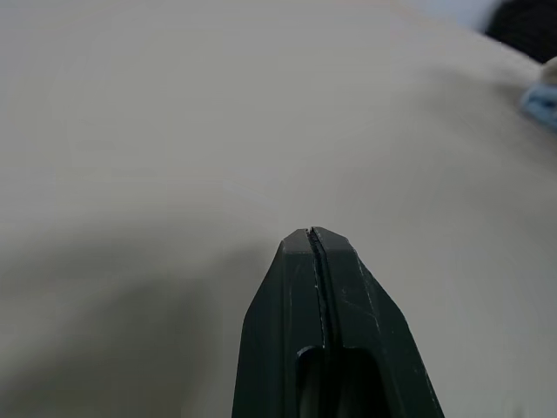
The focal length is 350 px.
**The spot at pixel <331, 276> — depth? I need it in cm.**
It's roughly 6.8 centimeters from the lens.

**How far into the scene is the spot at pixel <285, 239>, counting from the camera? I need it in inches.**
Looks like 3.3 inches.

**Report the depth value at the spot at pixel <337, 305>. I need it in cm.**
I'd say 6.3 centimeters.

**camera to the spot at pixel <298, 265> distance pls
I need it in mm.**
The spot at pixel <298, 265> sits about 72 millimeters away.

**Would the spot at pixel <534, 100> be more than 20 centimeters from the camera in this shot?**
yep

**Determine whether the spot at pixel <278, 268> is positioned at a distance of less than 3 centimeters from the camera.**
nope

